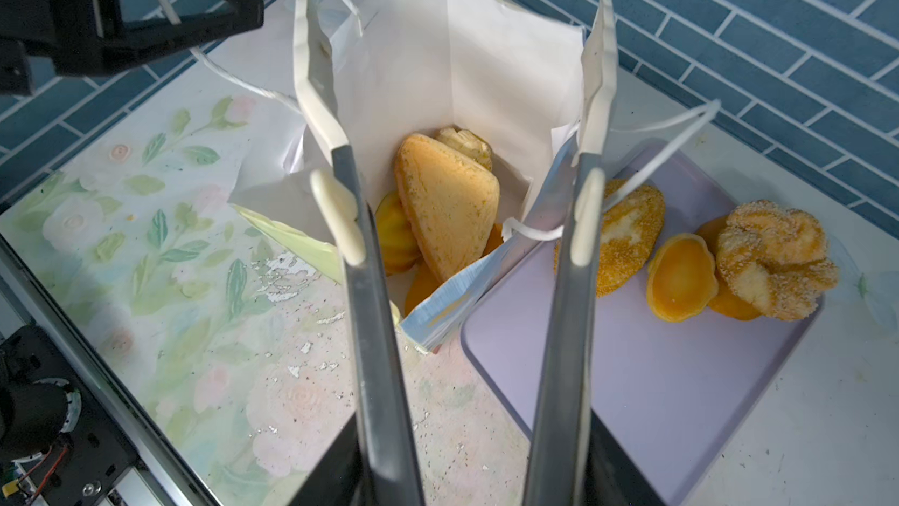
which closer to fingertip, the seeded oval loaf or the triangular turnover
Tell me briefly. The nearer one: the triangular turnover.
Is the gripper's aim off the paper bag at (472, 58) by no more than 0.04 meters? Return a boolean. false
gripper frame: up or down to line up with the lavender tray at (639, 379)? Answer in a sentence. It's down.
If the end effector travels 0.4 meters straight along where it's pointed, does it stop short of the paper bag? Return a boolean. false
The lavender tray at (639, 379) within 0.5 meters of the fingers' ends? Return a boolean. true
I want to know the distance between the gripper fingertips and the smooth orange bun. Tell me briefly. About 0.382 meters from the smooth orange bun.
